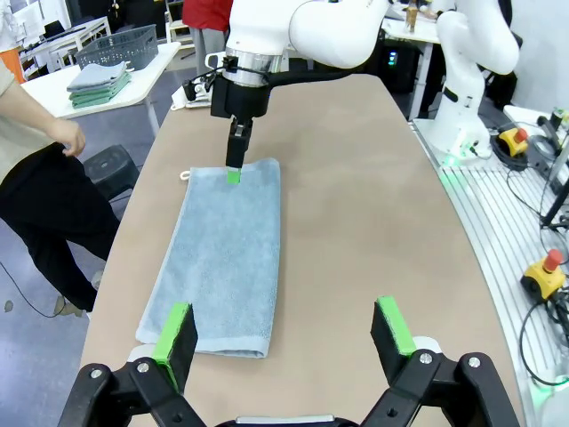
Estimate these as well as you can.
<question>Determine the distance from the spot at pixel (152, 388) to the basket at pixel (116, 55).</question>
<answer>It comes to 1257 millimeters.</answer>
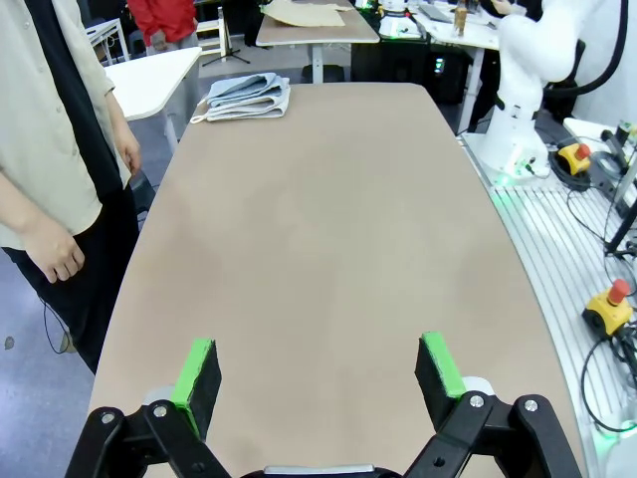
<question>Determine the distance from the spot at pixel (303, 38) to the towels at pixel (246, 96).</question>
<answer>It comes to 987 millimeters.</answer>
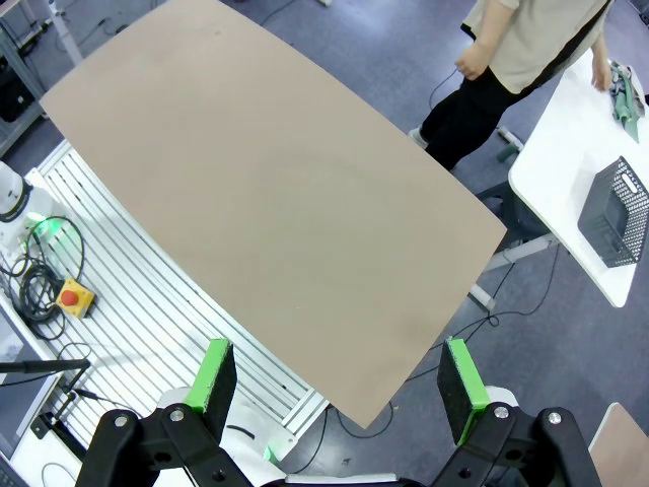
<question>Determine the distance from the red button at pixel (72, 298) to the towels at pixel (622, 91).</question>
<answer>It comes to 2035 millimeters.</answer>
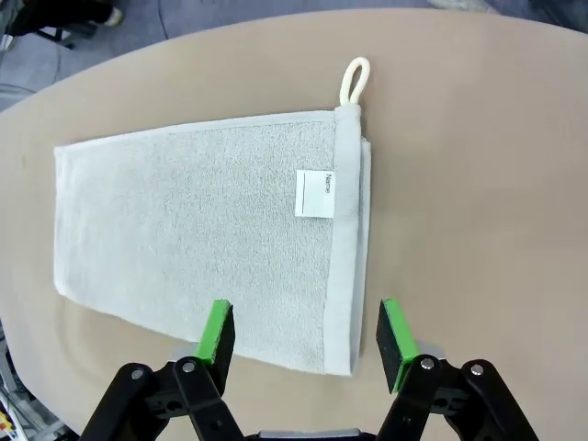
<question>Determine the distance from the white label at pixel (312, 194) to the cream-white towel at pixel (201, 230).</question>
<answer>It comes to 99 millimeters.</answer>
